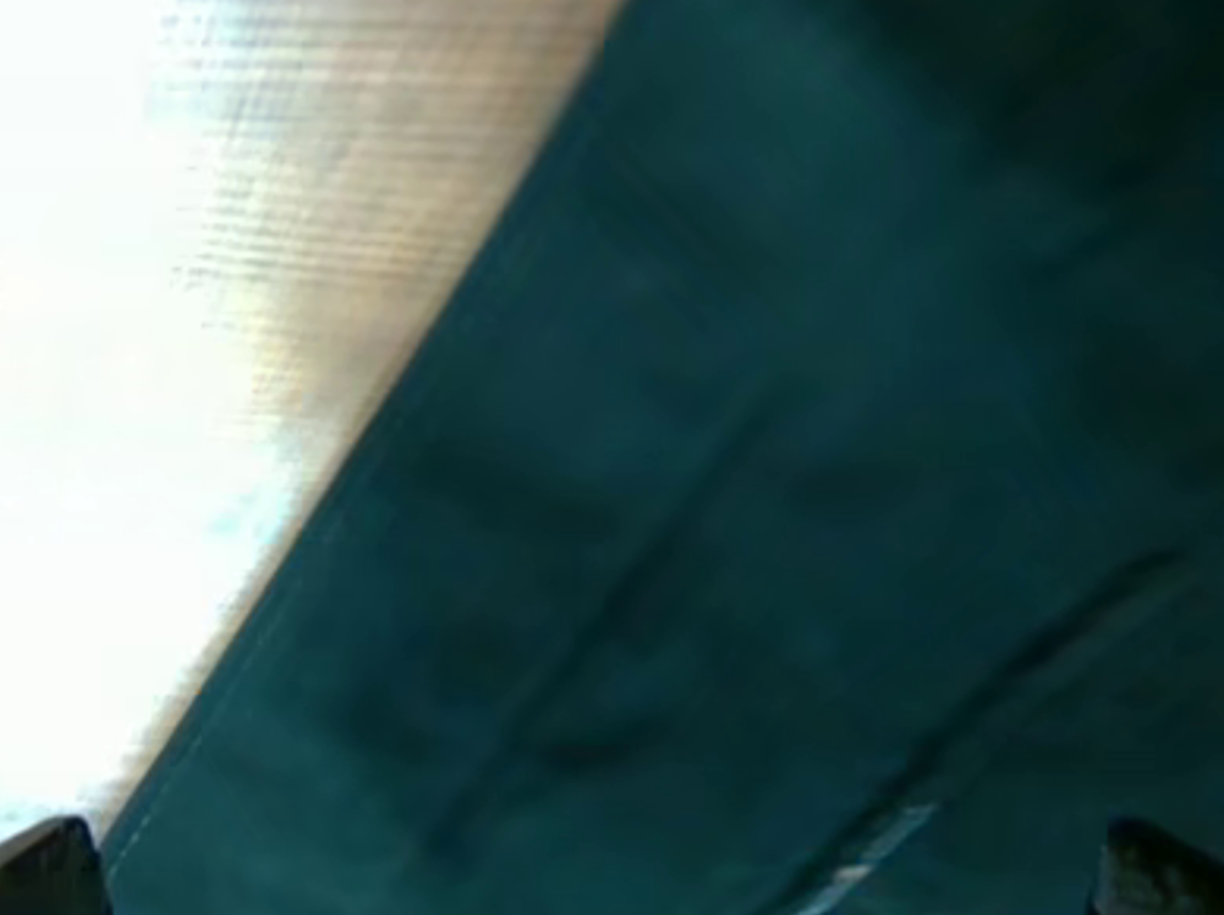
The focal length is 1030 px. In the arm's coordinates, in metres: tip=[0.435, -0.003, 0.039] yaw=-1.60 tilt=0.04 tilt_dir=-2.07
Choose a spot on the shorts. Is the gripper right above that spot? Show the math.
Shorts: at (860, 567)
Going straight down, the gripper lands at: (587, 602)
Error right in the image ≈ 0.037 m
Error up in the image ≈ 0.004 m
Image right, in the arm's axes = (cos(yaw), sin(yaw)) = (cos(-1.60), sin(-1.60)) = (-0.029, -1.000)
Image up, in the arm's axes = (-sin(yaw), cos(yaw)) = (1.000, -0.029)
Move = error right × image right + error up × image up = 0.037 × (-0.029, -1.000) + 0.004 × (1.000, -0.029) = (0.003, -0.037) m
Goal = tip + move = (0.435, -0.003) + (0.003, -0.037) = (0.438, -0.040) m
Length of the move = √(0.003² + (-0.037)²) = 0.037 m
Lined up (within 0.02 m)? 0.037 ≥ 0.02, so no
